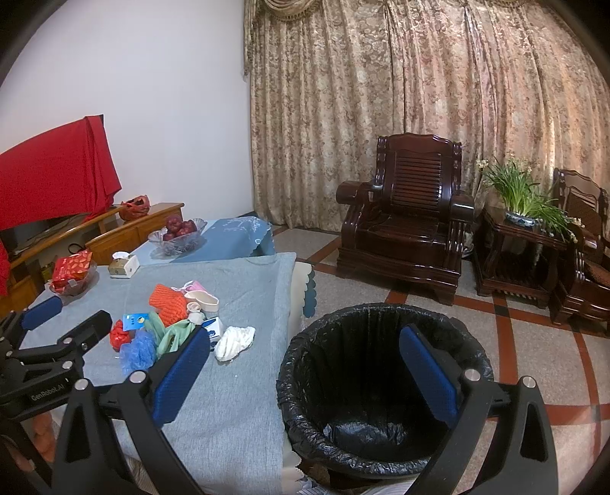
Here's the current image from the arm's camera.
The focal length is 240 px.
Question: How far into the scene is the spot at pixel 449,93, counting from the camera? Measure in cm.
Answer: 129.6 cm

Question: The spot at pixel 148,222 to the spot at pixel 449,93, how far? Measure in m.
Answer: 2.568 m

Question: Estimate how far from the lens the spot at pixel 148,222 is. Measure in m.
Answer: 1.382 m

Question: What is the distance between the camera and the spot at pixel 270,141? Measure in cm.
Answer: 242.5 cm

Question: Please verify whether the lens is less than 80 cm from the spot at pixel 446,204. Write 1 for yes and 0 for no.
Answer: 0

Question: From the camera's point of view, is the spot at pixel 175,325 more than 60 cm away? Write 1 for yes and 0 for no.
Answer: 0

